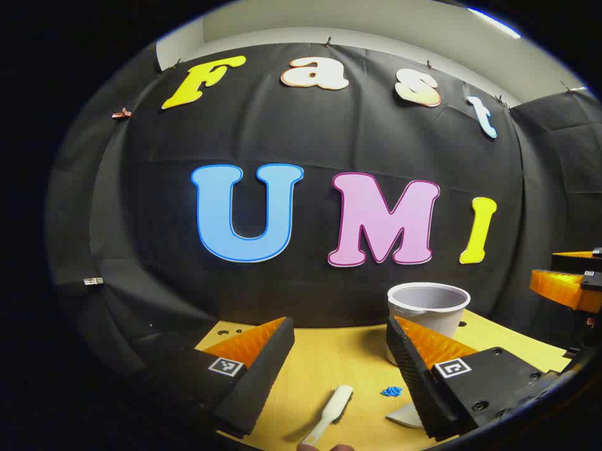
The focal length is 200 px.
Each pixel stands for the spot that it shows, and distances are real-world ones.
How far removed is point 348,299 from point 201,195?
1.784 ft

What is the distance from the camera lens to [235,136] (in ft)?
1.625

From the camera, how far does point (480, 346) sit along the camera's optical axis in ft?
1.051

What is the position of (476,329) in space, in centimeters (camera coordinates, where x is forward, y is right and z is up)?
(41.4, 60.9, -44.0)

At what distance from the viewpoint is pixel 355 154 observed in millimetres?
488

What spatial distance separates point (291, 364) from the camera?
450 millimetres

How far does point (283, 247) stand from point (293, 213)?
10.2cm

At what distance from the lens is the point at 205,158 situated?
50.3 centimetres

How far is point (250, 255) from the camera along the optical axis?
0.530 meters

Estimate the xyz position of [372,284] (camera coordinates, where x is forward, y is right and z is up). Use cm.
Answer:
(54.0, 20.5, -20.0)

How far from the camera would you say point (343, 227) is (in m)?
0.516

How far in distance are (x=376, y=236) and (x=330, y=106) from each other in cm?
44.8

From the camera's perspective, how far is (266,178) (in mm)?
501

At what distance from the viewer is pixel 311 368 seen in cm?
43.4

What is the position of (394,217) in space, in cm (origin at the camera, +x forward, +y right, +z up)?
(50.2, 25.2, 2.5)

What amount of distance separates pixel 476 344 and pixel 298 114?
0.988m

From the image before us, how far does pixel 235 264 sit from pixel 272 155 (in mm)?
354

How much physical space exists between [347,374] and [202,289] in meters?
0.518
